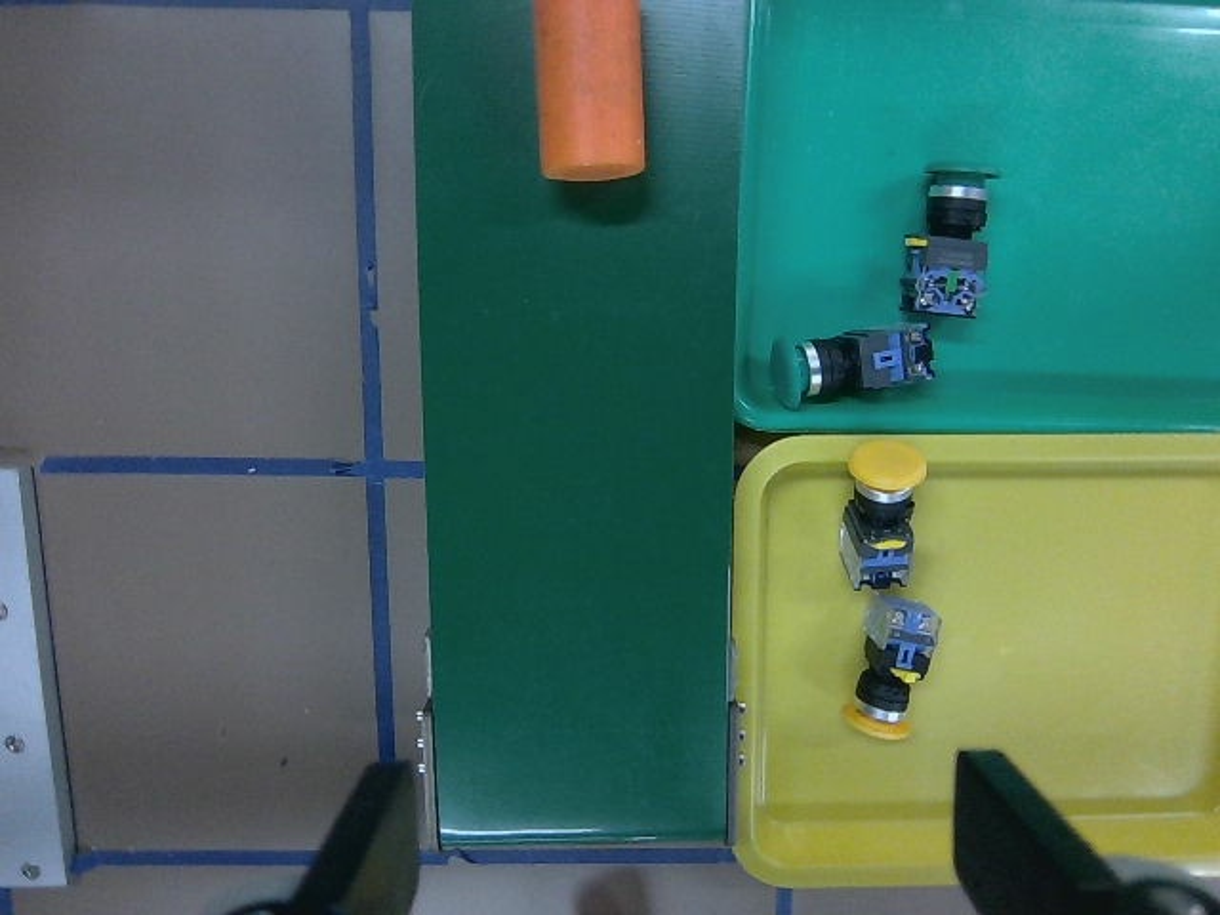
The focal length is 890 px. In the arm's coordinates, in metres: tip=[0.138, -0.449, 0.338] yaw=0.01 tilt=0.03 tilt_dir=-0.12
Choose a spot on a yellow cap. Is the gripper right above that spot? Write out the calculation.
Yellow cap: at (887, 466)
Going straight down, the gripper lands at: (621, 512)
Offset right in the image: about 0.136 m
Offset up in the image: about 0.018 m
Image right, in the arm's axes = (cos(yaw), sin(yaw)) = (cos(0.01), sin(0.01)) = (1.000, 0.010)
Image up, in the arm's axes = (-sin(yaw), cos(yaw)) = (-0.010, 1.000)
Move = offset right * image right + offset up * image up = 0.136 * (1.000, 0.010) + 0.018 * (-0.010, 1.000) = (0.136, 0.019) m
Goal = tip + move = (0.138, -0.449) + (0.136, 0.019) = (0.274, -0.430) m
Distance to move = sqrt(0.136^2 + 0.019^2) = 0.137 m
Lined up (within 0.02 m)? 0.137 >= 0.02, so no
